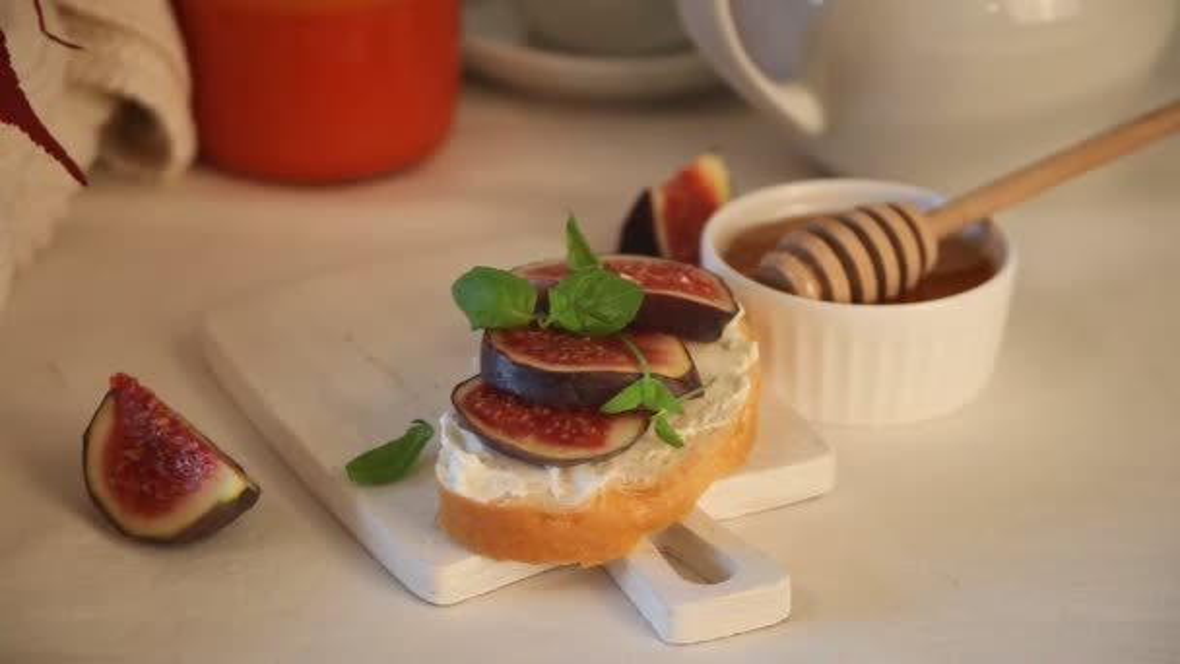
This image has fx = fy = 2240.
### Using depth, how far is the cream cheese spread at x=625, y=466 from the fig slice at x=662, y=294? A rough figure will do. Write numbers in words.
Two inches

### how far the toasted bread slice at x=602, y=488 from the white wooden cutting board at x=412, y=369
A rough figure will do. Write numbers in words.
Four inches

### Compare the cream cheese spread with the white wooden cutting board: which one is closer to the camera?
The cream cheese spread

### Which one's nearer, the fig slice at x=662, y=294 or pixel x=352, y=247?
The fig slice at x=662, y=294

### How far from the camera would you say the white ceramic bowl is? A rough figure will do. Write numbers in words.
Twenty-two inches

